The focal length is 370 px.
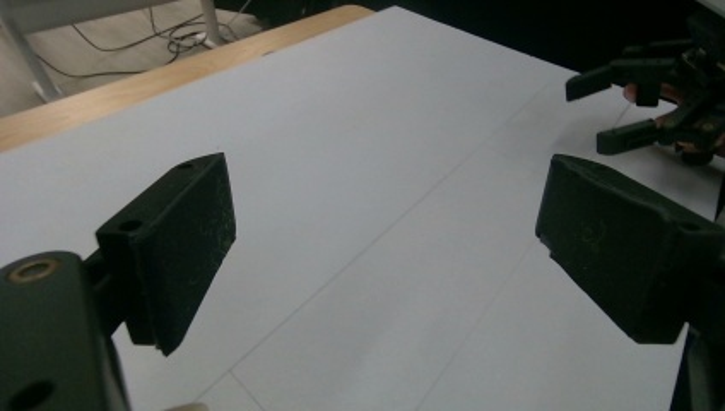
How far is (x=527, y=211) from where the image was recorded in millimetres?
318

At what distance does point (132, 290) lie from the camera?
68mm

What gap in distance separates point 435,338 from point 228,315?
131mm

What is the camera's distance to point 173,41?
2.015m

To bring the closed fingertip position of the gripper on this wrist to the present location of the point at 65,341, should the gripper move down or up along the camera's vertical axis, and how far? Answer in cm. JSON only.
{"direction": "down", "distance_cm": 2.2}

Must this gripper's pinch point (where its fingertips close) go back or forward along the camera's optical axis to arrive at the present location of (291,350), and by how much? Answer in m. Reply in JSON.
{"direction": "forward", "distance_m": 0.113}

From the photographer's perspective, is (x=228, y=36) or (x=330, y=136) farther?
(x=228, y=36)

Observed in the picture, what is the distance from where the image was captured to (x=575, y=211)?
8.7 cm

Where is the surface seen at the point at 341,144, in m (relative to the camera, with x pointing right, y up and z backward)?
(-0.021, 0.059, -0.362)

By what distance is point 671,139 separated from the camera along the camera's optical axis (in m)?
0.295

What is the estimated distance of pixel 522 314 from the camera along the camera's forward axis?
250 millimetres

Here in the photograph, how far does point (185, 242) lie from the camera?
77 millimetres

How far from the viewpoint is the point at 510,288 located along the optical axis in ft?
0.863

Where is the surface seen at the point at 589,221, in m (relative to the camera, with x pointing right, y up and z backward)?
(0.051, -0.004, -0.083)

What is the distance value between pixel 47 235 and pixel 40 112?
0.226m

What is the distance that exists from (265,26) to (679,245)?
2.434m

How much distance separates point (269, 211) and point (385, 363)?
146mm

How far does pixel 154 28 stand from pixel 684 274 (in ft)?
8.567

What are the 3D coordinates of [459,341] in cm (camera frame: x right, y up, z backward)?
(6.1, -8.5, -23.3)

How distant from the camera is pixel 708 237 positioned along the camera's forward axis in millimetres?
62

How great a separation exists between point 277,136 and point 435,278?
0.678 ft

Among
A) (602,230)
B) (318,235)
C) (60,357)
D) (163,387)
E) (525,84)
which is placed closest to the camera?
(60,357)

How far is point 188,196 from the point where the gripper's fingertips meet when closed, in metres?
0.051

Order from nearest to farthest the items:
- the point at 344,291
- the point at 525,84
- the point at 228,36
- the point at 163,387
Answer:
the point at 163,387 → the point at 344,291 → the point at 525,84 → the point at 228,36

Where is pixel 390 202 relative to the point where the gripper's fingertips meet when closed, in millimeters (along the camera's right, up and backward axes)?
(19, -2, -205)

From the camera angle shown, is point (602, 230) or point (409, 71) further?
point (409, 71)

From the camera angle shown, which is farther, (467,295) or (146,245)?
(467,295)
